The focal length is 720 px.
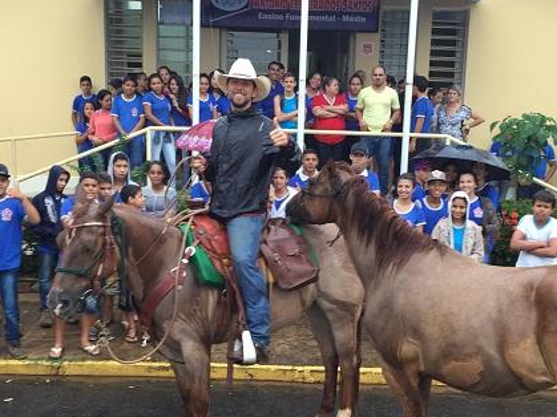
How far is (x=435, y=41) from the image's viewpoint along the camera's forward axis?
45.3 ft

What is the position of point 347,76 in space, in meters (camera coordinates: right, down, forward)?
(1.33, -2.55, 14.09)

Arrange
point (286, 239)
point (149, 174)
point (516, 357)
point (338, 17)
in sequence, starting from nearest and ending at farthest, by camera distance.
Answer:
1. point (516, 357)
2. point (286, 239)
3. point (149, 174)
4. point (338, 17)

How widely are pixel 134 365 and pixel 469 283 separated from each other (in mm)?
3826

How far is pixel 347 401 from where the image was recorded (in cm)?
547

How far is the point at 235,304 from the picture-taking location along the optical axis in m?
5.07

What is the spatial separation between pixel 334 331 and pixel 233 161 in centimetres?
156

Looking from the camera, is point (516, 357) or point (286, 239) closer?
point (516, 357)

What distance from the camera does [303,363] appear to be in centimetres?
705

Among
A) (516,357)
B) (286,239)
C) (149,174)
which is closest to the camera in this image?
(516,357)

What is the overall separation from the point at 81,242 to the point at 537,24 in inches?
453

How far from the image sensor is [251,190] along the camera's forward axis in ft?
16.8

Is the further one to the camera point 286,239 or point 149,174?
point 149,174

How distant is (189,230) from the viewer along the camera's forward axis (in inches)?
198

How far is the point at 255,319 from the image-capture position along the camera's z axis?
5.04 m

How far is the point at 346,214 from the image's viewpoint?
16.3ft

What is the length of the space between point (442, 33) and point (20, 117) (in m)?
8.07

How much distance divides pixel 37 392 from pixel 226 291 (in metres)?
2.52

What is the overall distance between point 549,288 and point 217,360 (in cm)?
401

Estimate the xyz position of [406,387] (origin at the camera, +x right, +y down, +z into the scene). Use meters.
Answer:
(0.80, 1.12, 4.47)

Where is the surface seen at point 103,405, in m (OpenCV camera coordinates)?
(-1.52, 1.71, 6.12)

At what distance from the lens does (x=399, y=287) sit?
4494mm
